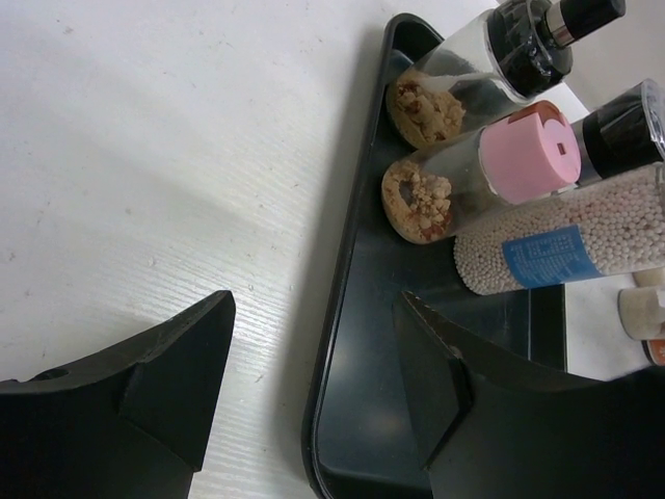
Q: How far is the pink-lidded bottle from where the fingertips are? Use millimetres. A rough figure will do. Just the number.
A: 131
